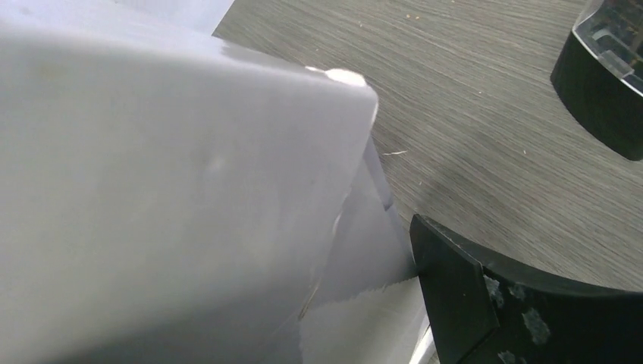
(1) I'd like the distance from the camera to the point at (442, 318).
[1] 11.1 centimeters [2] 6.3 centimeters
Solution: 1
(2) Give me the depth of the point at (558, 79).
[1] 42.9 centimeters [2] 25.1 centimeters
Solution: 2
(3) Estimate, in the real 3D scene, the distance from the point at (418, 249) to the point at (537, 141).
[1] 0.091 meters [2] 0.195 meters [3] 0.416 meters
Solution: 2
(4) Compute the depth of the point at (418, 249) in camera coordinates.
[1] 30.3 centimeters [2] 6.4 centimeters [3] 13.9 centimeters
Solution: 3
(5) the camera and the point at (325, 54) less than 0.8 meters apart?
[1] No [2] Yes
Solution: 2
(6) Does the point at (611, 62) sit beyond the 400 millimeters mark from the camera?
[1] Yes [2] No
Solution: 2
